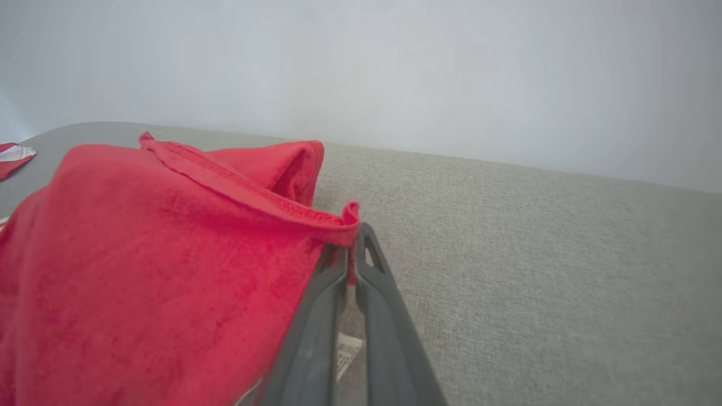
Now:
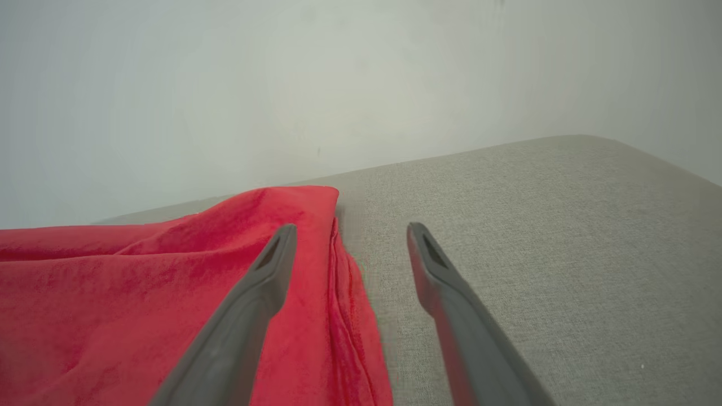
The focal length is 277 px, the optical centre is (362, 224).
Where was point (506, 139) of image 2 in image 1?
[640, 165]
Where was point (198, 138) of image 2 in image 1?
[230, 52]
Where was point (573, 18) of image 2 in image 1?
out of view
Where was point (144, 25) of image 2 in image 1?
out of view
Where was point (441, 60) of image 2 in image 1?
[599, 20]
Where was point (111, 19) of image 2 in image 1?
out of view
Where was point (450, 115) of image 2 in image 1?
[576, 109]
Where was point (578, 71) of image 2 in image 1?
out of view
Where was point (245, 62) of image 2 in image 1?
out of view
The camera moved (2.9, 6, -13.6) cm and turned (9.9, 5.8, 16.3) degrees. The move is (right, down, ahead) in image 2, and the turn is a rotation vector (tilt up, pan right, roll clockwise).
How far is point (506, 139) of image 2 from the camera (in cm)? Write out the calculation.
Match in image 1: (640, 165)
Lens distortion: too large to triangulate
Depth ≈ 57.9 cm
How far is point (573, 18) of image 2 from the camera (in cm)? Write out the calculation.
Match in image 1: out of view, so can't triangulate
Depth ≈ 47.1 cm
